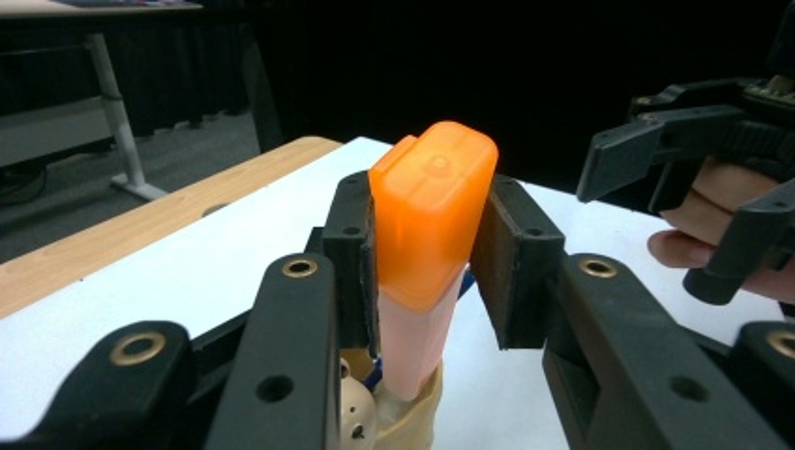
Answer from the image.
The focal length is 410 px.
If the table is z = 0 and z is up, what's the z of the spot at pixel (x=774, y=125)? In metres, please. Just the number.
0.177
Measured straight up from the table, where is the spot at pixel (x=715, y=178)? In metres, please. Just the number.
0.150
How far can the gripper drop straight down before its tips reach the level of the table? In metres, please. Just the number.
0.169
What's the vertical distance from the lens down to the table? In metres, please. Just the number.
0.223
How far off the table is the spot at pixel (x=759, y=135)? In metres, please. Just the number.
0.173
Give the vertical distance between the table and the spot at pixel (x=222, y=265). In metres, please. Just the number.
0.000
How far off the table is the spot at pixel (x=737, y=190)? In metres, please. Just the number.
0.148
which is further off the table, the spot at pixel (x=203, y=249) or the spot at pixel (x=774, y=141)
spot at pixel (x=774, y=141)
